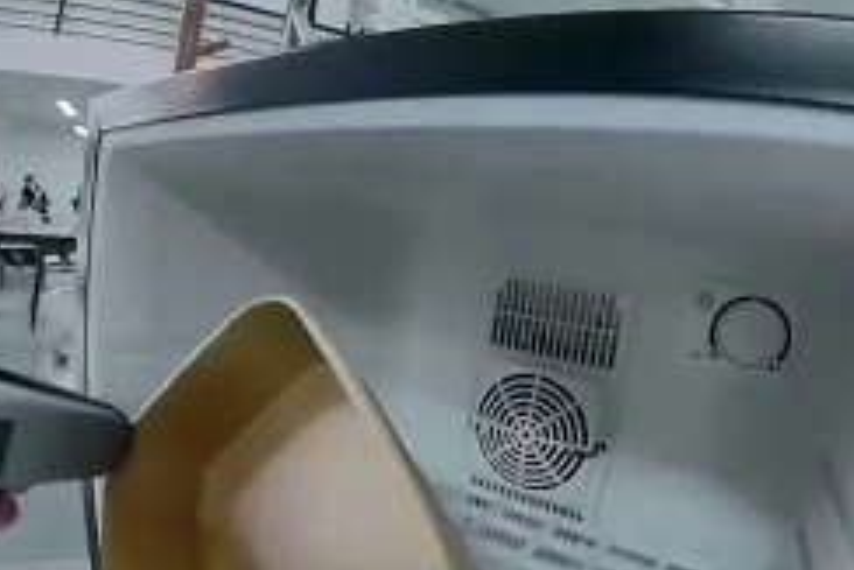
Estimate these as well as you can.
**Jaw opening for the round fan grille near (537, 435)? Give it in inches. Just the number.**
3.2

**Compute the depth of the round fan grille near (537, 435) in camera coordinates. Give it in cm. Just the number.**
34.3

